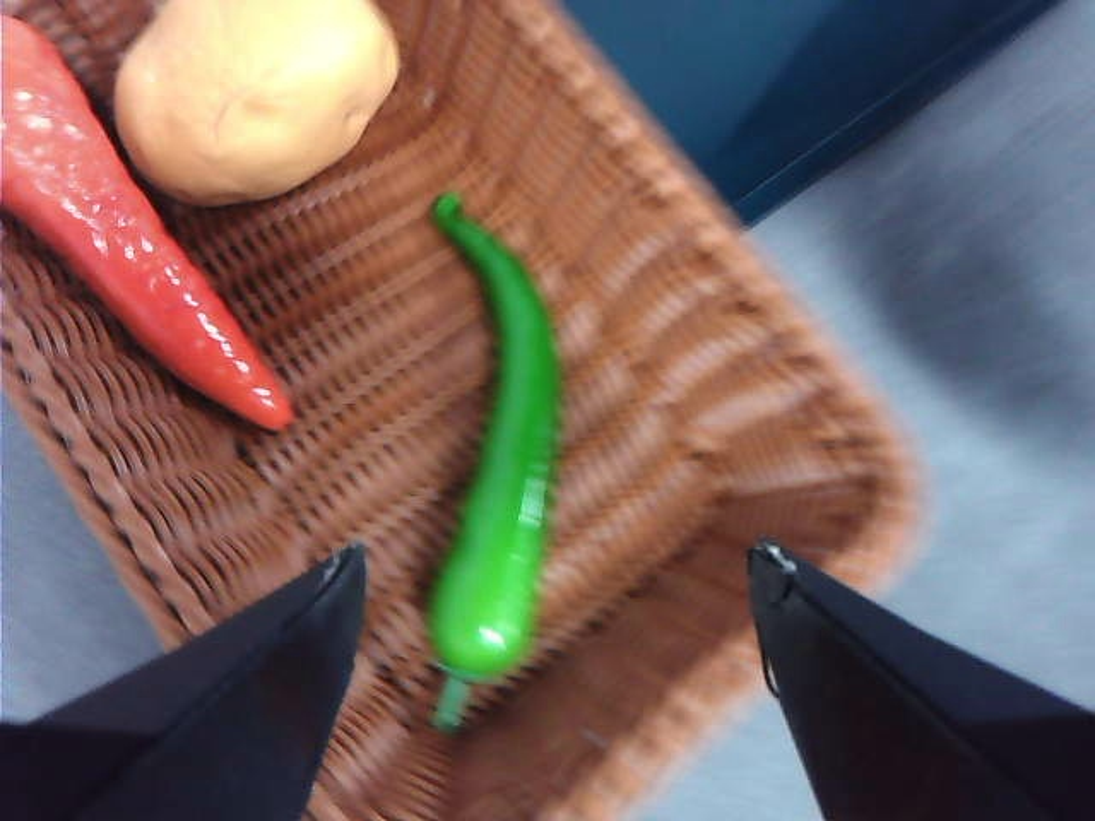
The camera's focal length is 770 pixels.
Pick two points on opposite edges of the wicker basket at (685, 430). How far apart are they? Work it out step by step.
Physical span ~ 20.1 cm
Edge pixels: (164, 640), (722, 207)
Span in the image = sqrt((722 - 164)**2 + (640 - 207)**2) = 706 px
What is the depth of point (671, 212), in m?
0.246
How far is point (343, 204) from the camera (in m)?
0.290
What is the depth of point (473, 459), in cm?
27.1
